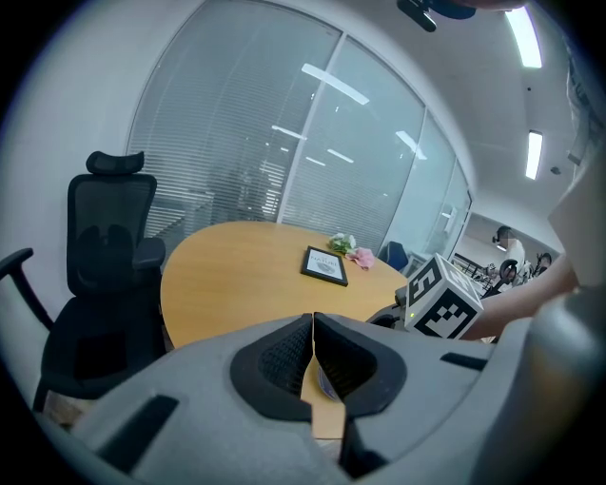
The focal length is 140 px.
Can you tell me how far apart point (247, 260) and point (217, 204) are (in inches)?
22.96

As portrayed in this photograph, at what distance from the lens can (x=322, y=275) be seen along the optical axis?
0.429 m

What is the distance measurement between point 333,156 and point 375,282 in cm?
81.8

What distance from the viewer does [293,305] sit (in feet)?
0.966

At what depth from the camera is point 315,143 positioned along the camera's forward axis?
2.616 feet

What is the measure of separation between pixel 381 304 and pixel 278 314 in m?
0.315

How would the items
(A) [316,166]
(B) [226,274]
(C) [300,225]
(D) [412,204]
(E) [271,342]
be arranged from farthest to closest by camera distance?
(D) [412,204], (C) [300,225], (A) [316,166], (B) [226,274], (E) [271,342]

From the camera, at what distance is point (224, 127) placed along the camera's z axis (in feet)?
2.019

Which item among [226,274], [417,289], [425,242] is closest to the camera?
[417,289]

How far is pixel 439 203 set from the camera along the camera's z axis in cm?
144.2

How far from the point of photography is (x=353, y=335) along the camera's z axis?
0.234 feet

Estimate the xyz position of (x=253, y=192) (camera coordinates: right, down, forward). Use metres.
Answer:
(-0.299, -0.302, 0.822)

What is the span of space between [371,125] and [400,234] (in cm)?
110.7

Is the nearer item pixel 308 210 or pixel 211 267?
pixel 211 267

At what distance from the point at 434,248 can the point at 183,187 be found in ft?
9.667

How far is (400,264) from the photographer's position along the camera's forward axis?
1408mm

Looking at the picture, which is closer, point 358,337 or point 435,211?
point 358,337

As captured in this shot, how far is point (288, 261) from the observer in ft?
1.571

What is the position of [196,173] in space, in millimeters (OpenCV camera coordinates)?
(-604, -391, 667)

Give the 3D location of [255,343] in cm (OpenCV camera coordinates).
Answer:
(-2.6, 5.4, 6.5)

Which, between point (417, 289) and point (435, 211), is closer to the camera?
point (417, 289)

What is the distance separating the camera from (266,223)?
2.704ft

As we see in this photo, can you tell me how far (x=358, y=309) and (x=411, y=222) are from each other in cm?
153.9
